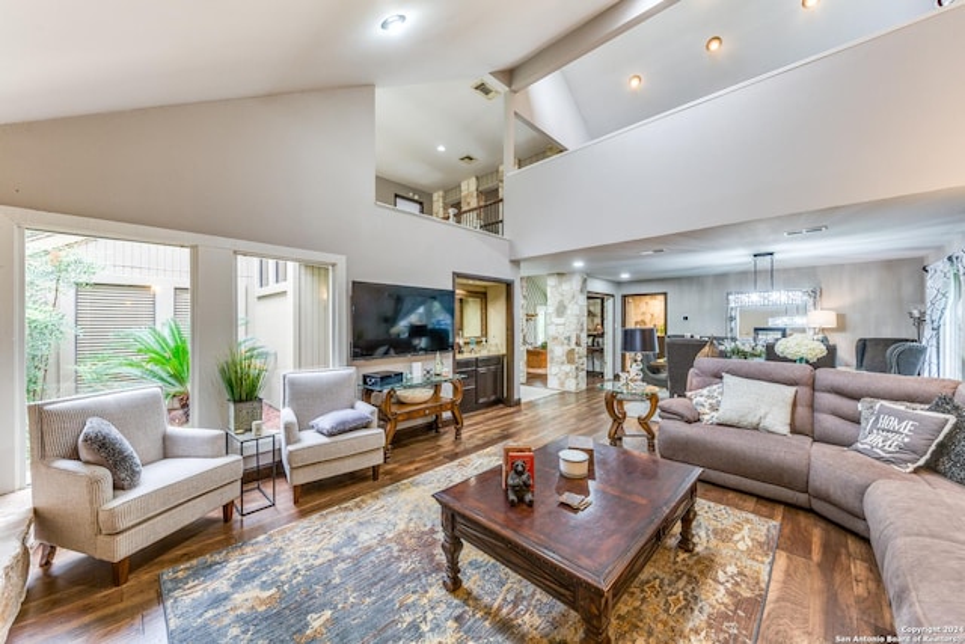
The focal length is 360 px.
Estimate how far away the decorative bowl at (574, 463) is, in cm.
209.2
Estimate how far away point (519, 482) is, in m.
1.813
